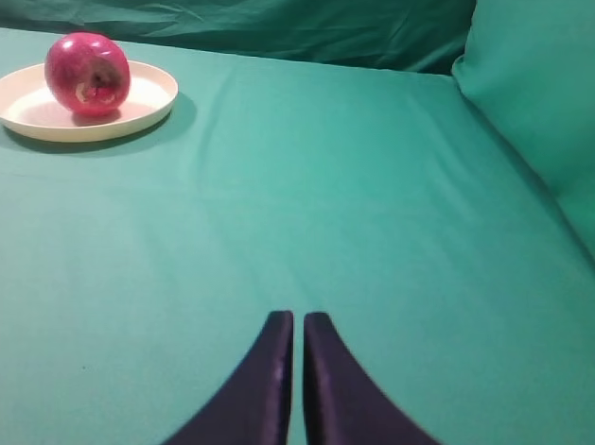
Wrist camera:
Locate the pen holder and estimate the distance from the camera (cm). The camera can't see the pen holder from here.
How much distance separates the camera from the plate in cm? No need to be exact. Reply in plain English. The camera sees the plate at a depth of 56 centimeters.
